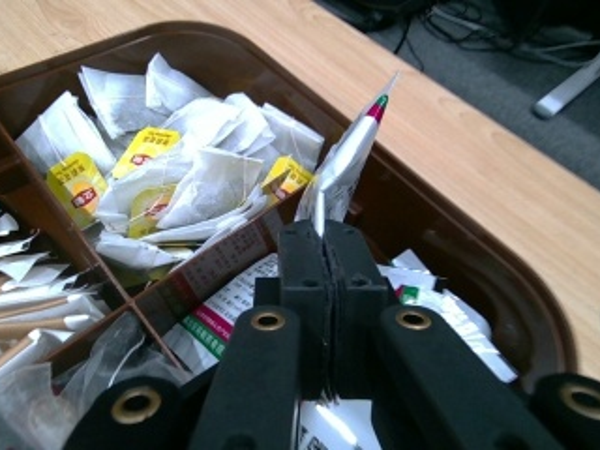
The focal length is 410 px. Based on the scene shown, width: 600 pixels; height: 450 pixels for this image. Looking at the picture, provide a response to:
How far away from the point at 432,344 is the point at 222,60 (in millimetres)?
215

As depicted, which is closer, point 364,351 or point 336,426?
point 364,351

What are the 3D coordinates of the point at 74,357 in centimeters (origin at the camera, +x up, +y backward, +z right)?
(-4.5, -13.3, -7.6)

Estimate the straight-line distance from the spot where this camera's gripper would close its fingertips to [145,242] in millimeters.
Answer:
85

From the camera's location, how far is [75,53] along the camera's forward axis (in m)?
0.199

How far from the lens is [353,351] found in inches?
3.21

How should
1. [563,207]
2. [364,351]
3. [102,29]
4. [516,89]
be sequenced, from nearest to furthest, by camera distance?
[364,351]
[563,207]
[102,29]
[516,89]

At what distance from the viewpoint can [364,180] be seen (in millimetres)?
207

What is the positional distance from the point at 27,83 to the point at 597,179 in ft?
4.984

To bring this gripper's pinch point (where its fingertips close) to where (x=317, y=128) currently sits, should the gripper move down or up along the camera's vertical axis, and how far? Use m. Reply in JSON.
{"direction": "up", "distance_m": 0.059}

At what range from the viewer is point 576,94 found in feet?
4.889

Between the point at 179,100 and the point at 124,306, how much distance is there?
0.414ft

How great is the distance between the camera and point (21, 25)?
0.969ft

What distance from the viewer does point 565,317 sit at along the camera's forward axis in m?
0.157

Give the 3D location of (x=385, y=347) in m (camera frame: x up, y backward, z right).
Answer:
(-0.021, -0.070, 0.014)

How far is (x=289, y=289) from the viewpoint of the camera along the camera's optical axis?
0.080 meters

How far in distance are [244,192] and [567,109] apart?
163.7 centimetres

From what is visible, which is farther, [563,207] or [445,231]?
[563,207]

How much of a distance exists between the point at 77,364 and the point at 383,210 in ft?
0.492

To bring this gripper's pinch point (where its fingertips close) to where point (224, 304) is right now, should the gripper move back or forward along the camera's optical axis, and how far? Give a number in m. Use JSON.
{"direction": "forward", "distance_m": 0.065}

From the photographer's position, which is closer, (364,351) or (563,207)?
(364,351)

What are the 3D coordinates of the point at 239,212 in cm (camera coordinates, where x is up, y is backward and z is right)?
(0.5, -17.3, -2.6)

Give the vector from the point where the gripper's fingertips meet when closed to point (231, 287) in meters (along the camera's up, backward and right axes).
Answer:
(-0.020, -0.075, -0.036)

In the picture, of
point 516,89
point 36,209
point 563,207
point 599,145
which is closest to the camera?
point 36,209

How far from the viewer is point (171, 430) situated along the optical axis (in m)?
0.052

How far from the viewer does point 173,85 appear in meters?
0.224

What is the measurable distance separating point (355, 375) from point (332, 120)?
147 millimetres
